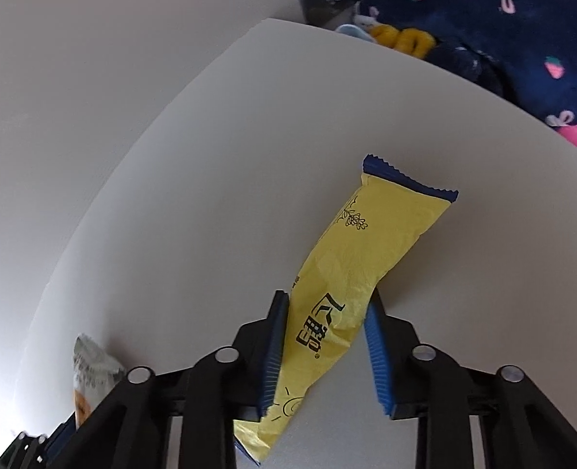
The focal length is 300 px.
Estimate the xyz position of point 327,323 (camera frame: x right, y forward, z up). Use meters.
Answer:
(0.014, 0.109, -0.034)

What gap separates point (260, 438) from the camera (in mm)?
105

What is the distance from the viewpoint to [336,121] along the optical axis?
160mm

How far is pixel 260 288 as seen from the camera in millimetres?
143

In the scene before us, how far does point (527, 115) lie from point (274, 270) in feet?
0.57

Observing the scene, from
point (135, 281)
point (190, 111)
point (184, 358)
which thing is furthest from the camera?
point (190, 111)

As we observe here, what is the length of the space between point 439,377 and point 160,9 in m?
0.25

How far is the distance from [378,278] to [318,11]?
0.28 metres

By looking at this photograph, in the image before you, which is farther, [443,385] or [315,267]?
[315,267]

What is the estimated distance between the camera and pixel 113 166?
8.12 inches

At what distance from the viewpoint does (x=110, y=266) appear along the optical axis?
179 millimetres

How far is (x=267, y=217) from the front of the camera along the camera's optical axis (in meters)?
0.15

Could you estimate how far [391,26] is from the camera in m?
0.25

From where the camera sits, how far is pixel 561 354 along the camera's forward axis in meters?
0.09

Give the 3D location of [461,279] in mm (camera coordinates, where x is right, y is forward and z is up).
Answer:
(77, 116, -21)

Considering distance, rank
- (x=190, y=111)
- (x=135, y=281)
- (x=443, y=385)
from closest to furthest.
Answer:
(x=443, y=385) < (x=135, y=281) < (x=190, y=111)

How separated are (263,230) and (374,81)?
11.4 cm

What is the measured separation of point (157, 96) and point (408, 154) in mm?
191

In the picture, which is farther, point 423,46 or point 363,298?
point 423,46

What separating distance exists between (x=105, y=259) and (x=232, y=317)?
0.11m

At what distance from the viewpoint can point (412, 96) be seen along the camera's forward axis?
151mm

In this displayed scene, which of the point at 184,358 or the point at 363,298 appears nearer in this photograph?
the point at 363,298

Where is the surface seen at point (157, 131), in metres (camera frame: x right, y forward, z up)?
(-0.103, 0.205, 0.077)
